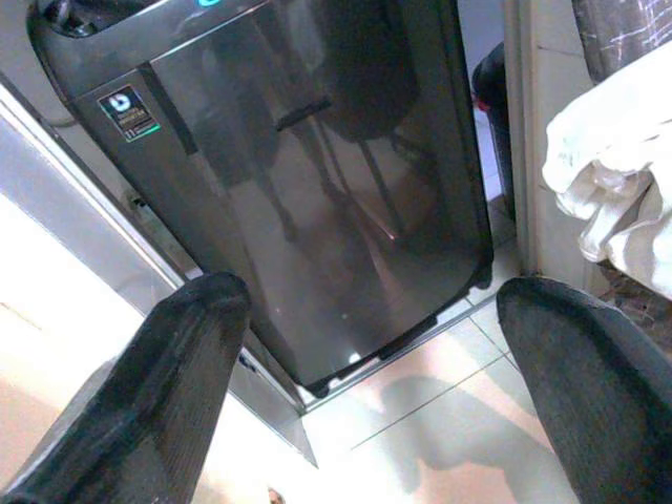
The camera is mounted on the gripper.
Comparing how far pixel 628,60 and pixel 539,370 are from the camera, the farther is pixel 628,60.
Pixel 89,131 lies at roughly 52.3 centimetres from the camera.
The distance from the camera to pixel 50,366 is 41.7 centimetres.
Of pixel 191,379 and pixel 90,206, the more distant from the viewpoint is pixel 90,206.
